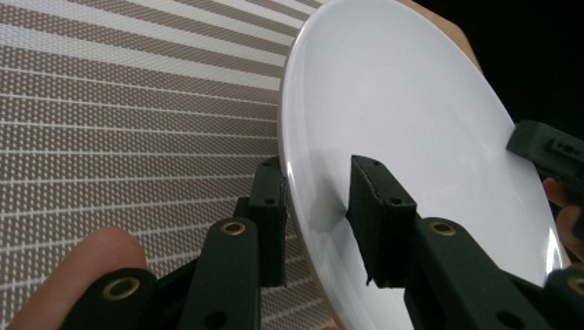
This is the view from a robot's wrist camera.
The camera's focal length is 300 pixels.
The picture puts the mat at pixel (103, 124) at a depth of 5.6 inches.
The distance between the camera and point (103, 15) comes out to 6.3 inches.
The picture puts point (329, 84) at a depth of 5.7 inches.
Straight-line distance, point (553, 161) to the mat at pixel (103, 124): 10.4 inches.
From the lens, point (409, 113) is about 7.2 inches away.
In the depth comparison of point (358, 279) and point (430, 173), the closer one is point (358, 279).
The range from the camera to point (404, 51) is 7.3 inches.
